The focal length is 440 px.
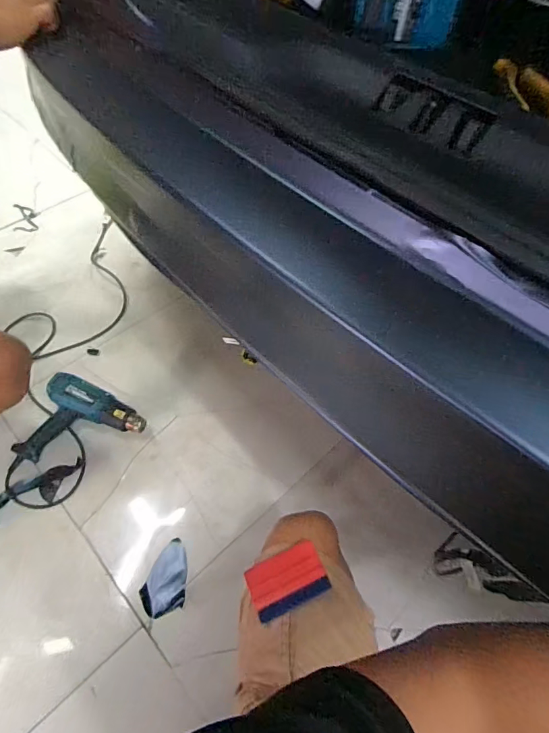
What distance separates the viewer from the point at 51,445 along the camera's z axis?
964mm

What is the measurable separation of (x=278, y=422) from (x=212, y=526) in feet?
0.833

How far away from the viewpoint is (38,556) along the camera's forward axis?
84.6cm

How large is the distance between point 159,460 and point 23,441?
11.86 inches

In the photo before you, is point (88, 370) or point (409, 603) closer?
point (409, 603)

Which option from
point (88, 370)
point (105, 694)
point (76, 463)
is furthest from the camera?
point (88, 370)

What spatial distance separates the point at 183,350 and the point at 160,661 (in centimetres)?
66.7

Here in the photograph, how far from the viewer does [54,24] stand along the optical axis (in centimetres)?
56.5

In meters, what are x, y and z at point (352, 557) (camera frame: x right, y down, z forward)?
(0.159, 0.390, 0.892)

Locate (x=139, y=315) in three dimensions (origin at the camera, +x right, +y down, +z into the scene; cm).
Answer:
(-36.3, -13.7, 117.9)

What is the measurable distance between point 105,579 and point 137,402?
0.386 meters

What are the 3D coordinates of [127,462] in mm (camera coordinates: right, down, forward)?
(-323, 211, 959)

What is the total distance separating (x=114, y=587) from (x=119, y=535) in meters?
0.093

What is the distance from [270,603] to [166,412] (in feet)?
1.903

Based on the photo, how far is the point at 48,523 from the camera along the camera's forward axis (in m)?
0.878

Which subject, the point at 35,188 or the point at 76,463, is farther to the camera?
the point at 35,188

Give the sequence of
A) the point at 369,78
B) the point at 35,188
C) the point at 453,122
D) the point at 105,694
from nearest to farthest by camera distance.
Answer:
the point at 453,122 < the point at 369,78 < the point at 105,694 < the point at 35,188

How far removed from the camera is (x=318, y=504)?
3.074ft

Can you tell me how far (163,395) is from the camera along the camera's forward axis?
106.9 cm

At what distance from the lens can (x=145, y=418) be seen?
3.346 feet

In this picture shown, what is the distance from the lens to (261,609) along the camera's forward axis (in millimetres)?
547

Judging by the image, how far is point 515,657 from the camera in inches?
10.41
